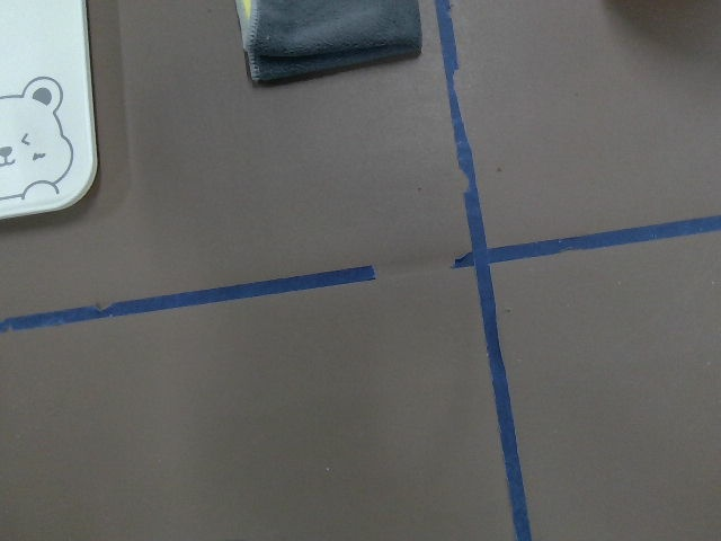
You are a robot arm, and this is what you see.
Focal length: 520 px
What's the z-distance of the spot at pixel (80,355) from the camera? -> 14.3 inches.
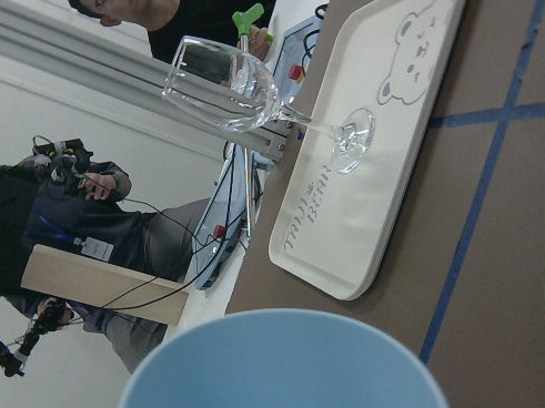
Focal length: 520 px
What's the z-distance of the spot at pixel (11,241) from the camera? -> 45.7 inches.
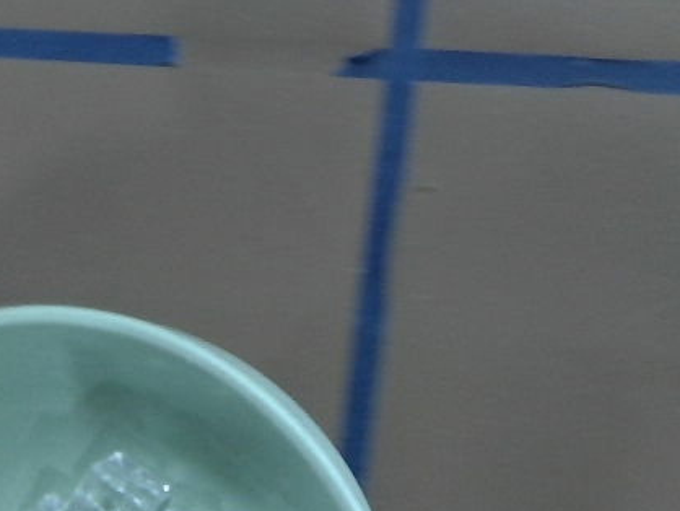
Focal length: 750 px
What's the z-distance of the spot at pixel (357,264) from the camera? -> 9.2 inches.
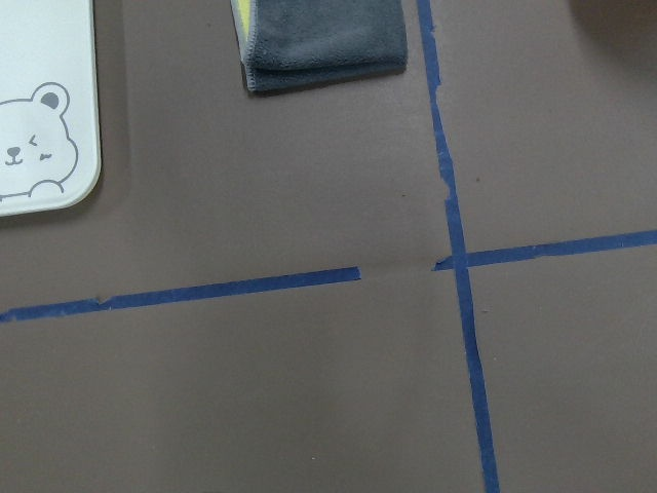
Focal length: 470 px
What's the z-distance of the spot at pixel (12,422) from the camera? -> 13.7 inches.
